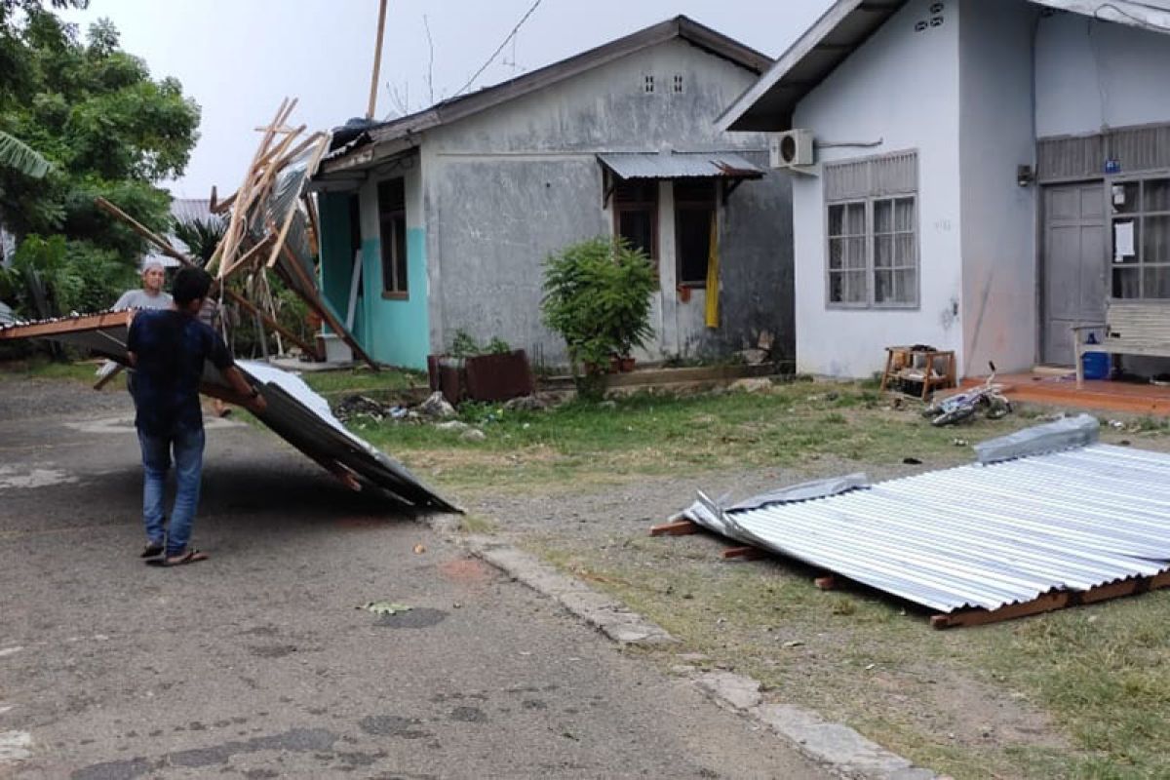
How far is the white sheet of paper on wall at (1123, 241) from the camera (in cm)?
1271.1
